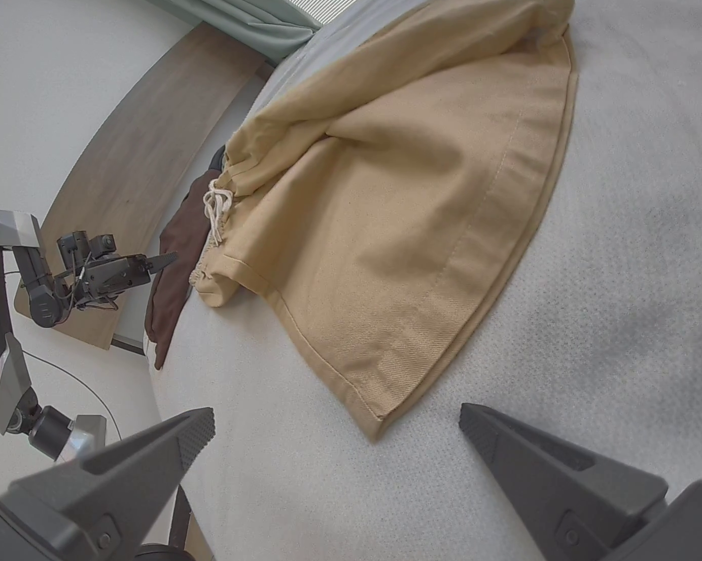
Prompt: Length of the straight line joining pixel (423, 388) and pixel (552, 235)? Answer in centimetres. Digits only.
Response: 7.2

Prompt: Along the viewing direction, how far away is pixel (99, 359)? Answer in centimetres. Digits only.
Response: 65.3

Prompt: From the viewpoint of this shot, is pixel (423, 388) under 20 centimetres away? (Y/N)
Response: Y

